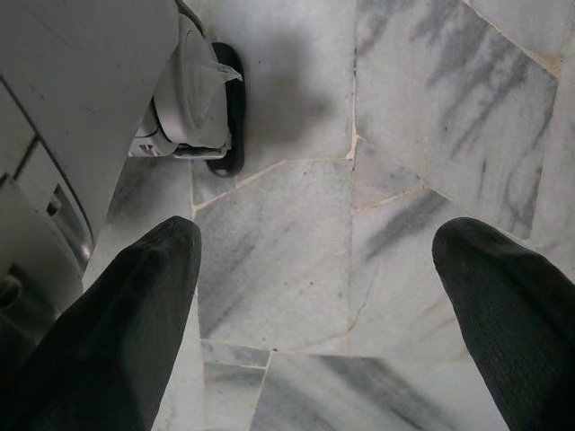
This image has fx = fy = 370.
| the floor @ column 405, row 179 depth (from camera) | 24.1 inches |
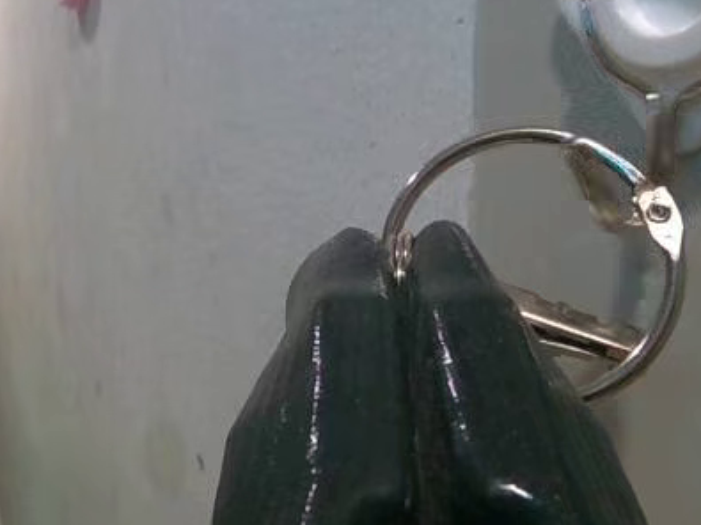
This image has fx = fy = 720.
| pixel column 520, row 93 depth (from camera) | 5.2 inches |
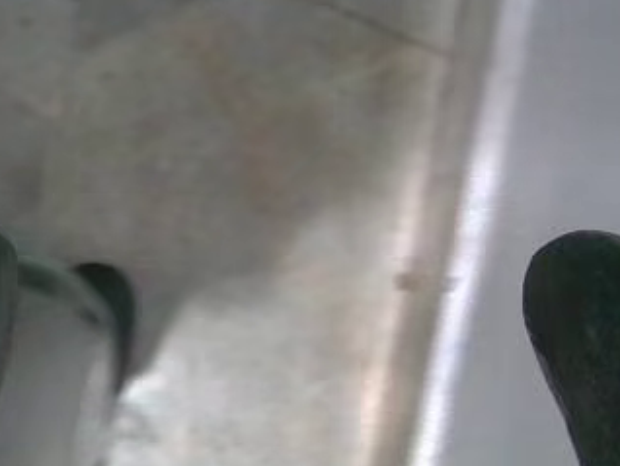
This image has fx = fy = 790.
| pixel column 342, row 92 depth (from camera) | 24.6 inches |
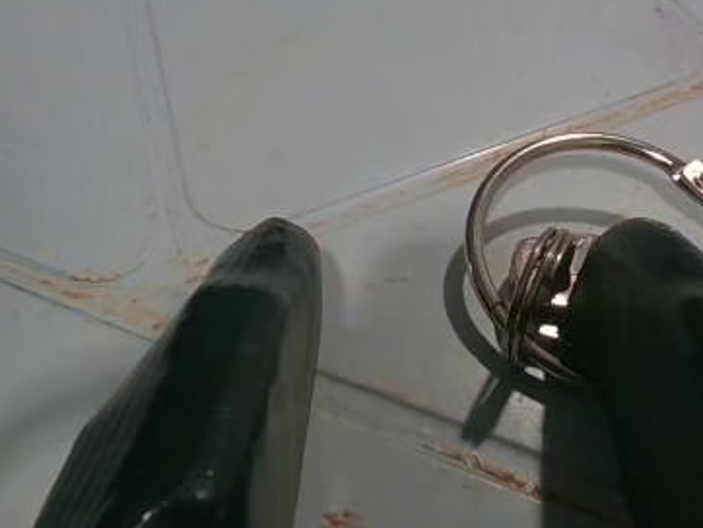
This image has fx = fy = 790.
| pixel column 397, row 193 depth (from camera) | 5.0 inches |
